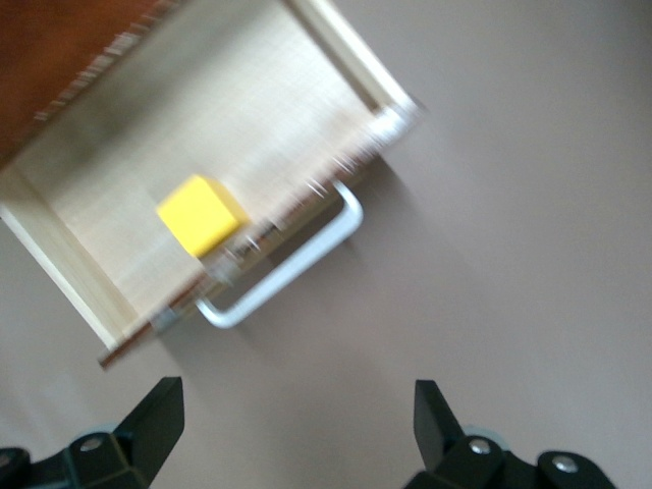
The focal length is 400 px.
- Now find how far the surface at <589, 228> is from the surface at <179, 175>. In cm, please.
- I get 44.3 cm.
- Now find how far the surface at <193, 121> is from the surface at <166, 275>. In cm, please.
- I get 14.5 cm.
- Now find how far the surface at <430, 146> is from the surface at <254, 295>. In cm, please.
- I get 27.6 cm.
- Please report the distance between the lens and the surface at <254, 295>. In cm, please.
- That's 33.1 cm.
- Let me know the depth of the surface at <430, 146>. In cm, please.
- About 46.3 cm.
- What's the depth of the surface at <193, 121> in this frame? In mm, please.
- 361 mm, roughly.
